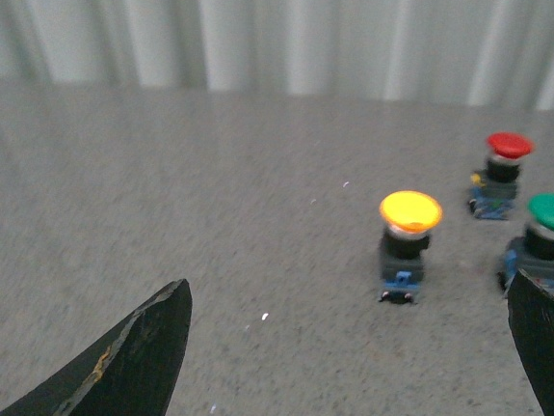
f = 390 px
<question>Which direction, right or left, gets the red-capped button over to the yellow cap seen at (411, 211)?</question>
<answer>Left.</answer>
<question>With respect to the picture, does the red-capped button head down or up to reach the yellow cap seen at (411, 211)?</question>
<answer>Down.</answer>
